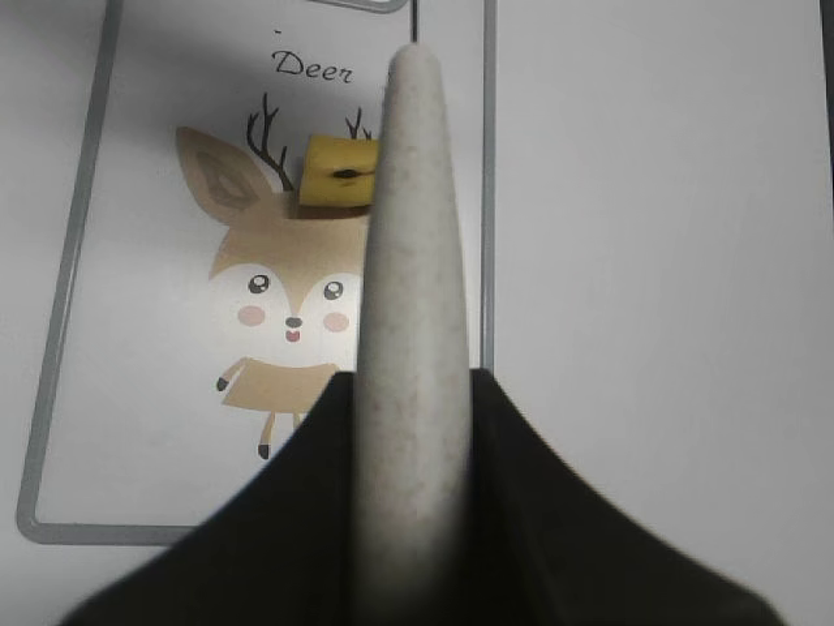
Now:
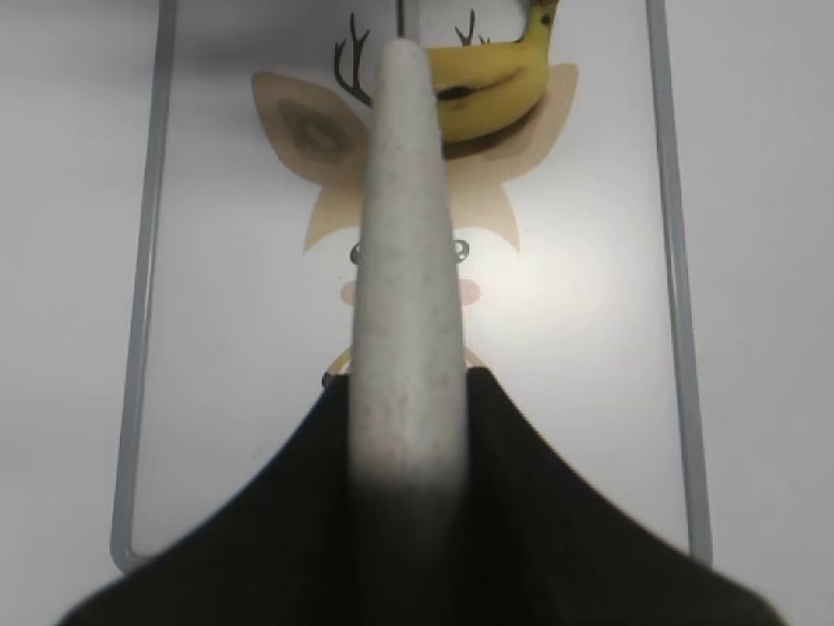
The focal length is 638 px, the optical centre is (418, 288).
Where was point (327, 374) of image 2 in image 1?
[222, 380]
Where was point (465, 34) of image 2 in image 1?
[353, 126]
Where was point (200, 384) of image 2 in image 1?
[108, 381]
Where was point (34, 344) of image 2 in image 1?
out of view
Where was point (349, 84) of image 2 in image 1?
[259, 148]
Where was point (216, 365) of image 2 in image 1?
[125, 366]
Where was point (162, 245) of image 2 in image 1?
[81, 261]
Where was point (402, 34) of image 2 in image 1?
[304, 117]
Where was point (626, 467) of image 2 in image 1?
hidden
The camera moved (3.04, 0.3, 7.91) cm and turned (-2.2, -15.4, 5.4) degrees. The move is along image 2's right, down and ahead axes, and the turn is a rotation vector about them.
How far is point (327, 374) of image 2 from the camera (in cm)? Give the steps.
Same point in image 1: (222, 380)
Lens distortion: small
Corrected for the turn = (222, 380) rotated by (2.2, 15.4, -5.4) degrees = (407, 361)
Disparity in x = 407 - 327 = 80 px
Pixels from centre = 407 - 418 = -11 px
Depth = (focal length * move right - pixels from centre * move ahead) / disparity = (638 * 3.04 - (-11) * 7.91) / 80 = (1939.52 - (-87.01)) / 80 = 2026.53 / 80 = 25.3 cm
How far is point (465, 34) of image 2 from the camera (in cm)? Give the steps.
Same point in image 1: (353, 126)
Lens distortion: small
Corrected for the turn = (353, 126) rotated by (2.2, 15.4, -5.4) degrees = (509, 97)
Disparity in y = 97 - 34 = 63 px
Pixels from centre = 97 - 288 = -191 px
Depth = (focal length * move down - pixels from centre * move ahead) / disparity = (638 * 0.3 - (-191) * 7.91) / 63 = (191.4 - (-1510.81)) / 63 = 1702.21 / 63 = 27.0 cm
